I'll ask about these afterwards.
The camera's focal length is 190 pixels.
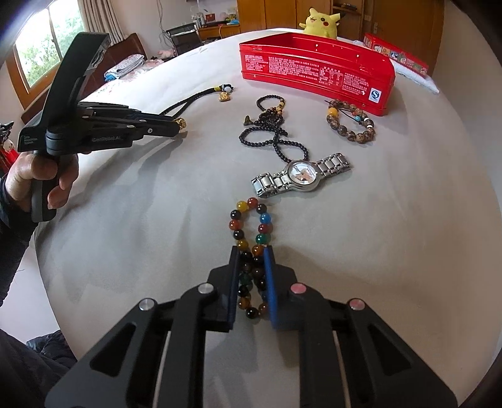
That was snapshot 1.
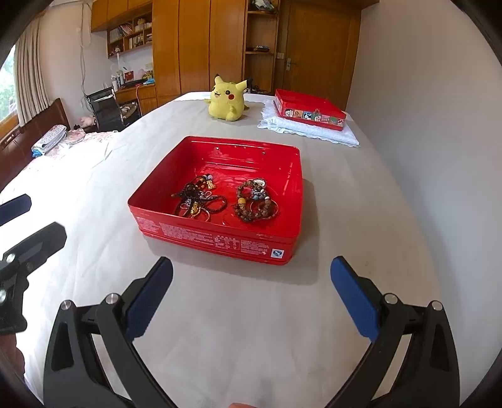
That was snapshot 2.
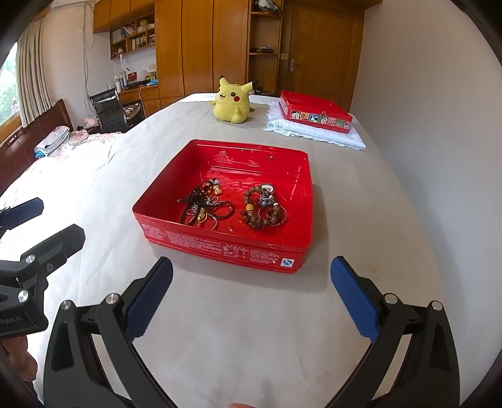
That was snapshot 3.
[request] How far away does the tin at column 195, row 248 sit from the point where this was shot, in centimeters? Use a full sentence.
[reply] In this image, the depth of the tin at column 195, row 248 is roughly 24.9 cm.
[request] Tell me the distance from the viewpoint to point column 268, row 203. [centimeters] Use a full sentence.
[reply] Along the camera's viewing axis, point column 268, row 203 is 31.6 cm out.
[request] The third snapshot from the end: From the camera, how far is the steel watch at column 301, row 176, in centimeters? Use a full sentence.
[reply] From where the picture was taken, the steel watch at column 301, row 176 is about 15.0 cm away.
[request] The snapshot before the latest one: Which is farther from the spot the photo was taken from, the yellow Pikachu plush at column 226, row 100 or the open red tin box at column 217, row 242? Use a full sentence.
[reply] Given the yellow Pikachu plush at column 226, row 100 and the open red tin box at column 217, row 242, the farther one from the lens is the yellow Pikachu plush.
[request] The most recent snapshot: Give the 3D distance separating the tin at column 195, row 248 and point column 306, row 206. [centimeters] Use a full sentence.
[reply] The 3D distance between the tin at column 195, row 248 and point column 306, row 206 comes to 17.1 cm.
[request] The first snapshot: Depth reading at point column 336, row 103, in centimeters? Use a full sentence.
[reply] The estimated depth of point column 336, row 103 from the camera is 21.0 cm.
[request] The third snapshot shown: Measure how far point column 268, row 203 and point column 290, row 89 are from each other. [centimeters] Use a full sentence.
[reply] The straight-line distance between point column 268, row 203 and point column 290, row 89 is 244.9 cm.
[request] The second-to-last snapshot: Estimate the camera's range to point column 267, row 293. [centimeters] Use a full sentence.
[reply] The range from the camera to point column 267, row 293 is 22.9 cm.
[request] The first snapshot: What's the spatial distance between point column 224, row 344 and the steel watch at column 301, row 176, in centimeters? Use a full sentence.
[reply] The 3D distance between point column 224, row 344 and the steel watch at column 301, row 176 comes to 13.5 cm.
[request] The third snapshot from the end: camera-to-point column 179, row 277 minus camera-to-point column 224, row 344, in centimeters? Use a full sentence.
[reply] Measured from the camera, point column 179, row 277 sits behind point column 224, row 344 by 2.4 cm.
